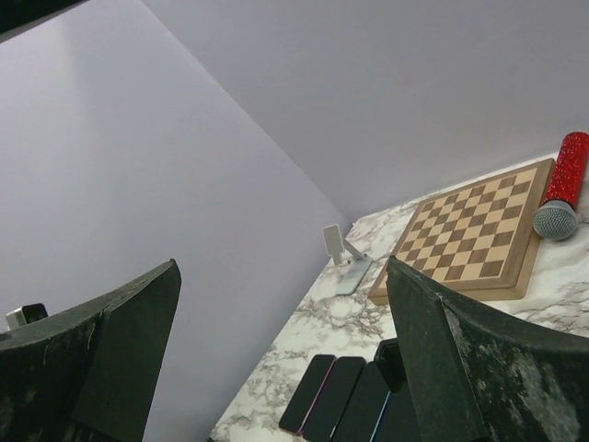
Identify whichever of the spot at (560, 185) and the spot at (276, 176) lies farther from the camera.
The spot at (276, 176).
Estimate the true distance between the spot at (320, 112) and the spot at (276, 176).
238 millimetres.
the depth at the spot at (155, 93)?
941 millimetres.
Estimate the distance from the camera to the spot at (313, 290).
962 millimetres.
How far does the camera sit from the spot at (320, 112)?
928 millimetres.
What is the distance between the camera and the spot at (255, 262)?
974 millimetres.
